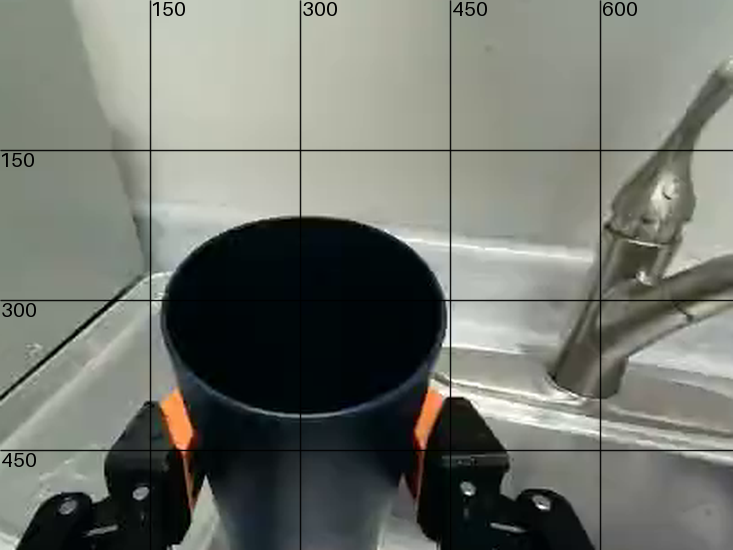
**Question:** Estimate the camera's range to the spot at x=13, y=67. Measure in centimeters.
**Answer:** 31 centimeters.

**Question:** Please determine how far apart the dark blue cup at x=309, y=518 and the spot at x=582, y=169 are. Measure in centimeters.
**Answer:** 42 centimeters.

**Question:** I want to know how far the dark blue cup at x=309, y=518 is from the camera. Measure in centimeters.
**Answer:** 11 centimeters.

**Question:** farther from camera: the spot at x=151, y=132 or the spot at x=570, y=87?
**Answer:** The spot at x=151, y=132.

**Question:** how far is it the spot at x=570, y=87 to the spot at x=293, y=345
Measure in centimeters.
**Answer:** 36 centimeters.

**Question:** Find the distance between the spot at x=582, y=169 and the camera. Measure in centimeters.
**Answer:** 43 centimeters.

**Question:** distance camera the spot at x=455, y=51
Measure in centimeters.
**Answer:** 40 centimeters.

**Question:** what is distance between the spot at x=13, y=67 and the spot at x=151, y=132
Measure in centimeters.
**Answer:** 18 centimeters.

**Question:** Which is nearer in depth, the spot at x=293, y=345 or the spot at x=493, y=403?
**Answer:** The spot at x=293, y=345.

